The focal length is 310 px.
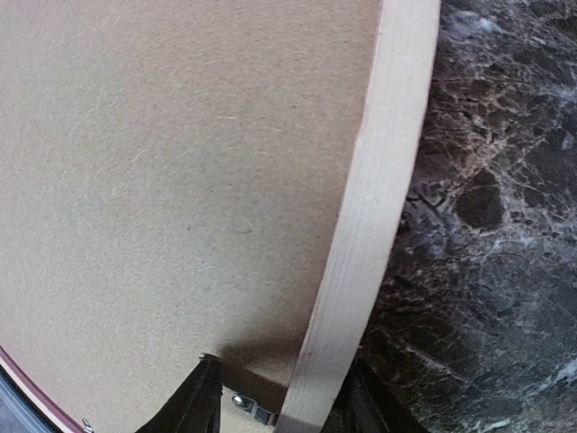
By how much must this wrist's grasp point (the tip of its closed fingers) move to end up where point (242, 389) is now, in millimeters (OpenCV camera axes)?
(-14, 9, 4)

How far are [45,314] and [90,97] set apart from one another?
0.119m

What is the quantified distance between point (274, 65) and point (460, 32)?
0.058 metres

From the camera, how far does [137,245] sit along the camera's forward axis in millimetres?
102

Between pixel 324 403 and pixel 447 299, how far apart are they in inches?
1.92

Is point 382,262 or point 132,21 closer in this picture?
point 382,262

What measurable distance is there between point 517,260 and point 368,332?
0.053 meters

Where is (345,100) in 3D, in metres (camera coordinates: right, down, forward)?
(0.017, -0.031, 0.077)

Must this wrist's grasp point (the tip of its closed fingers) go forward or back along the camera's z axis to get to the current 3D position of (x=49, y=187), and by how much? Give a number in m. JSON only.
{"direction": "forward", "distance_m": 0.021}

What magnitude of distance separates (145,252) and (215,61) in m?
0.067

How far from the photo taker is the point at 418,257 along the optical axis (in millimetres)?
84

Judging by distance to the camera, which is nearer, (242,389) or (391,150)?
(391,150)

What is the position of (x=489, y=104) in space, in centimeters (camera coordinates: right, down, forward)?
(6.1, -3.3, 7.1)

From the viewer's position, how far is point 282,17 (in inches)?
3.07

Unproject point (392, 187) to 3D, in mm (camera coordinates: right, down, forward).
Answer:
(26, -7, 68)

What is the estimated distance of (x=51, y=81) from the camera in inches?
4.28

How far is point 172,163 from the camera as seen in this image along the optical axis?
0.306ft

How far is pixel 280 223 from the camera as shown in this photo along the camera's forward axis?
0.086 m

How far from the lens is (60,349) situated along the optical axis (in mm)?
132

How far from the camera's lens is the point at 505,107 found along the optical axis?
0.229ft

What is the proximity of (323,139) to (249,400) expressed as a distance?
0.091 metres

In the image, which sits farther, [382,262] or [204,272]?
[204,272]

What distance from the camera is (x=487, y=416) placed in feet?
0.266

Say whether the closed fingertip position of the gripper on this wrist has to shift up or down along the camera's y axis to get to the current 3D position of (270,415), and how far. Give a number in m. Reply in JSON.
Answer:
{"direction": "down", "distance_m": 0.020}

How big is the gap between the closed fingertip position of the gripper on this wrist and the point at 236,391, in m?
0.020
